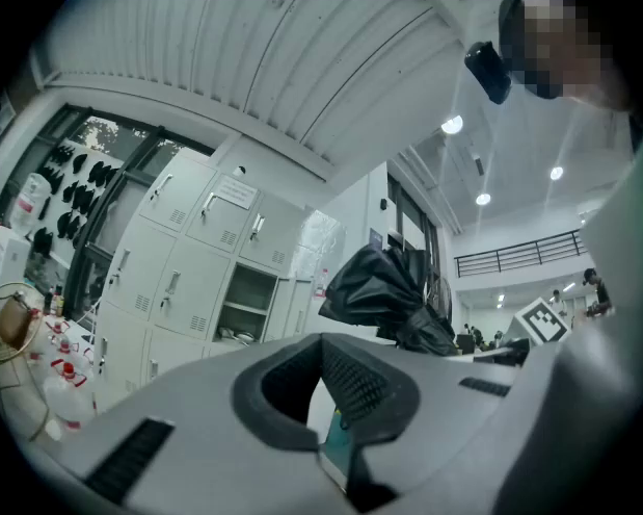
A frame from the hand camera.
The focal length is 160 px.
How much farther into the scene does the spot at pixel <441, 133> lie than the spot at pixel <367, 211>? No need to be exact.
=> 0.6 m.
Does the spot at pixel <178, 230> sit beyond the 1.5 m mark from the camera?
=> No.
Straight-line distance, the spot at pixel <247, 140> to the spot at pixel <371, 128>? No need to be exact.
=> 1.3 m.
Which of these two is further from the camera: the spot at pixel <371, 128>, the spot at pixel <426, 153>?
=> The spot at pixel <426, 153>.
What's the range from the camera to the spot at pixel <247, 140>? No need to be exact.
=> 1.4 m.
I'd like the distance from the camera to the spot at pixel <183, 195>. No need to be exact.
=> 0.6 m.
Give an estimate of the distance between the spot at pixel <441, 133> and the spot at pixel <426, 153>. No need to be exact.
=> 0.7 m.
